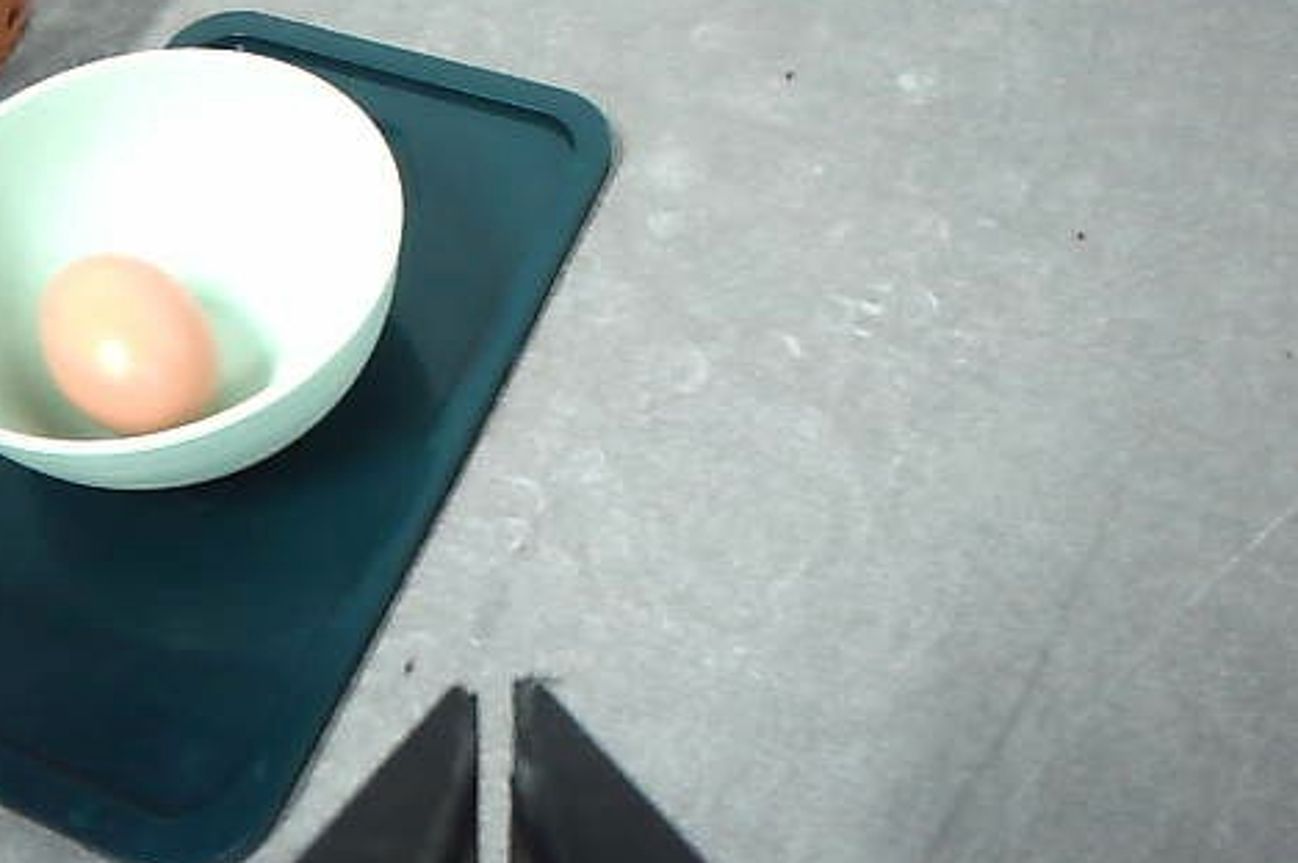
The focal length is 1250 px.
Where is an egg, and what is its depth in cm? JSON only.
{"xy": [128, 338], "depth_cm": 32.1}
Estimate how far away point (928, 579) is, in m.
0.323
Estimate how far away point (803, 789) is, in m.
0.296
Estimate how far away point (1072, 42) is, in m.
0.423
